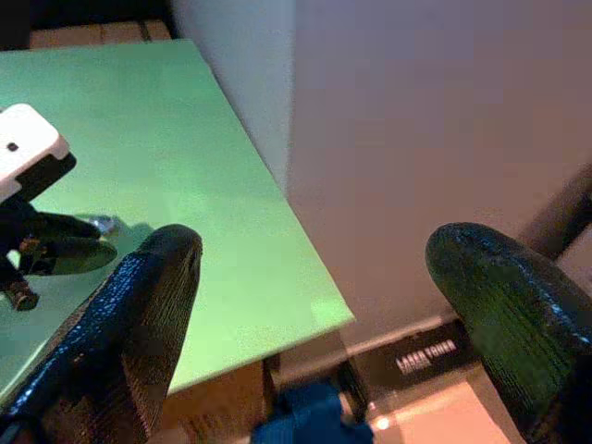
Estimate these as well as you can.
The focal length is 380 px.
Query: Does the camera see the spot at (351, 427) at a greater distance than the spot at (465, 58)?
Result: Yes.
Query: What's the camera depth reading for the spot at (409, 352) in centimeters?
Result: 73.9
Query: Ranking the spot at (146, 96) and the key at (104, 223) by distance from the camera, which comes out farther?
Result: spot at (146, 96)
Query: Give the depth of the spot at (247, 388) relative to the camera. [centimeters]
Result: 52.7
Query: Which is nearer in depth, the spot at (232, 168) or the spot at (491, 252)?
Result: spot at (491, 252)
